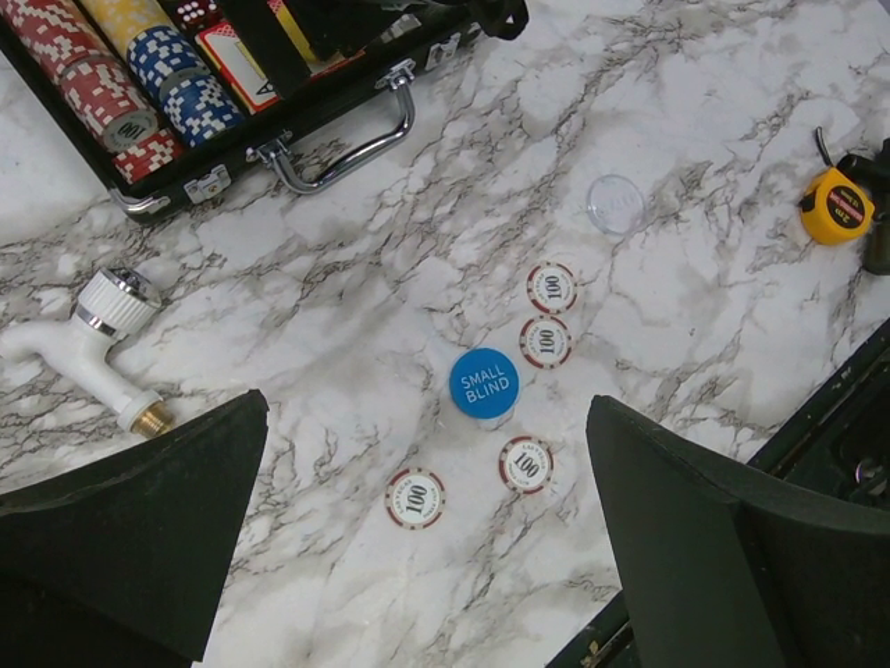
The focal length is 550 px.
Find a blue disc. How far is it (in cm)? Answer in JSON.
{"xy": [483, 383], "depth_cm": 38.6}
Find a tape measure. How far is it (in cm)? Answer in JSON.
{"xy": [836, 208], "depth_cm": 46.7}
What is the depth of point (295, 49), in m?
0.29
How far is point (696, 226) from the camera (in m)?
0.46
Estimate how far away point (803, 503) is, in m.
0.08
